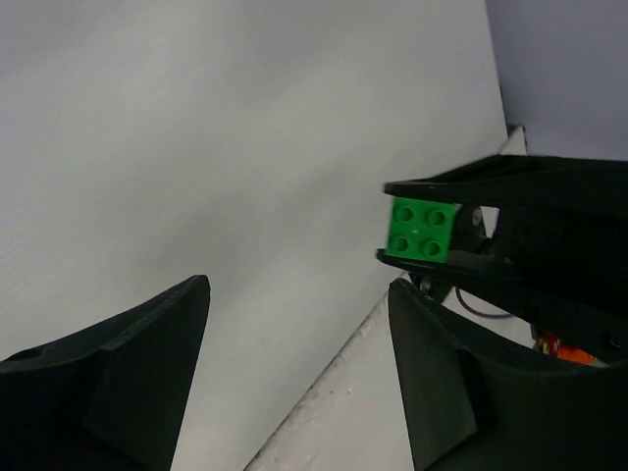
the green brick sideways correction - right by 6.2 cm
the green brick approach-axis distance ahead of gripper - 4.7 cm
